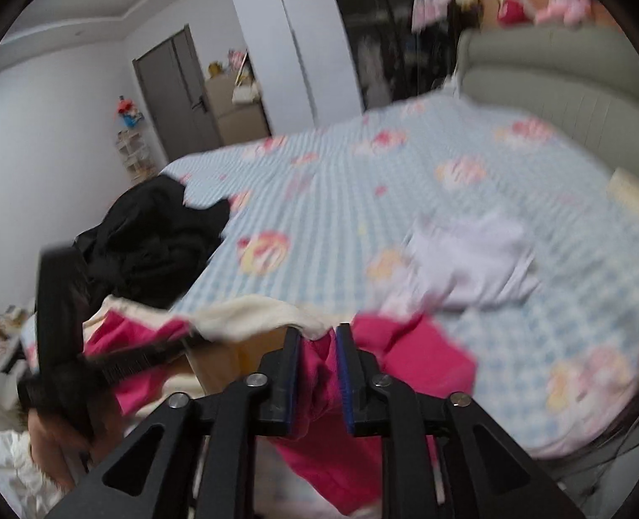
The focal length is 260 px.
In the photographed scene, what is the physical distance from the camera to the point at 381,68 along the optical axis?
4.994ft

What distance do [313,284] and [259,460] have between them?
0.26 meters

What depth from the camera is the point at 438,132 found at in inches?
27.09

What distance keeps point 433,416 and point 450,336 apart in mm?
225

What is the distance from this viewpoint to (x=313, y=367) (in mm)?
99

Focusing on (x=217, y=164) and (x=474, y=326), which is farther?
(x=217, y=164)

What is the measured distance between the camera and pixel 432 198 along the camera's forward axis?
491 mm

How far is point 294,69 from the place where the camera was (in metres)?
1.56

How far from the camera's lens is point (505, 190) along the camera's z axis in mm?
387

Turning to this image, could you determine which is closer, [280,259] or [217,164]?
[280,259]

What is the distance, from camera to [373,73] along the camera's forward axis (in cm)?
156.1

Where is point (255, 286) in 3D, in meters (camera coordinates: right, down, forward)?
(-0.107, 0.046, 0.422)

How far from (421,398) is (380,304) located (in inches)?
10.65

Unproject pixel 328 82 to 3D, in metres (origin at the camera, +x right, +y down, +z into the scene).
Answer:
(0.071, -1.330, 1.613)

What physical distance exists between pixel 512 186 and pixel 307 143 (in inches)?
33.34

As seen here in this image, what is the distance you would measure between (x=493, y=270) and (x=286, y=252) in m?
0.35

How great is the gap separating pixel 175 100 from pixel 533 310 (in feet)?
10.07

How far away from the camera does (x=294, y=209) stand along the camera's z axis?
1.976ft

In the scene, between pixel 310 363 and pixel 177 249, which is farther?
pixel 177 249

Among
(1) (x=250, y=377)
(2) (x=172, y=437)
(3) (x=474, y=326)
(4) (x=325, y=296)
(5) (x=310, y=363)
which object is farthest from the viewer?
(4) (x=325, y=296)

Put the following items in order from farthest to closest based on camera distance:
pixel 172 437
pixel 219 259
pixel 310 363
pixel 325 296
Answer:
pixel 219 259
pixel 325 296
pixel 310 363
pixel 172 437

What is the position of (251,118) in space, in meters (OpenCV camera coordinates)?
(-0.563, -1.183, 1.882)

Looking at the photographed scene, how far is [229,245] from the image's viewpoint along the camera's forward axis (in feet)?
1.73
